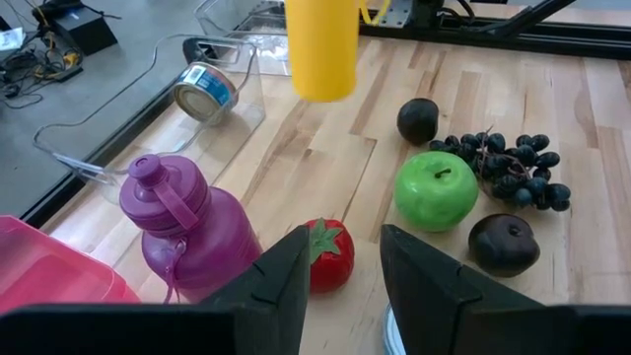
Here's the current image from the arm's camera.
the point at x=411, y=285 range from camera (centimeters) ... 8
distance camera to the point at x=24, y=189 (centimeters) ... 173
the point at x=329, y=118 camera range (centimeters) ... 48
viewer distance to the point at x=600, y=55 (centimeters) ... 51
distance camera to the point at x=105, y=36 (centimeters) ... 273
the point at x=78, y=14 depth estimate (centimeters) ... 275
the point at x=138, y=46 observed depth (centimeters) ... 270
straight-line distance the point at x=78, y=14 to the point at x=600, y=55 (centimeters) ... 361
